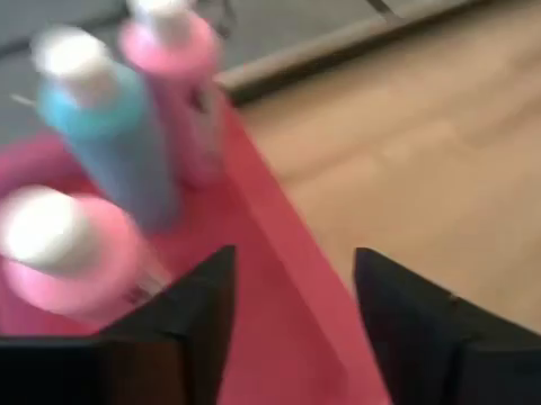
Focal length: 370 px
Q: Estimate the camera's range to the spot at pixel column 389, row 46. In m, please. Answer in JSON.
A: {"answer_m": 0.402}
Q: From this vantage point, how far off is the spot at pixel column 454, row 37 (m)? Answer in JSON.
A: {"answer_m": 0.415}
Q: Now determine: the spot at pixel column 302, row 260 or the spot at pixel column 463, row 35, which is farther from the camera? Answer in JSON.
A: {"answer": "spot at pixel column 463, row 35"}
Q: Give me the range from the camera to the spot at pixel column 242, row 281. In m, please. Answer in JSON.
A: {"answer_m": 0.280}
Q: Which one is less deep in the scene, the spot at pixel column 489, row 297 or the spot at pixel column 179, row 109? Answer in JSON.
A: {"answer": "spot at pixel column 179, row 109"}
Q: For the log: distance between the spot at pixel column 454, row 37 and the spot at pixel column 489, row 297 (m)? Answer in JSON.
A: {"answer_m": 0.293}
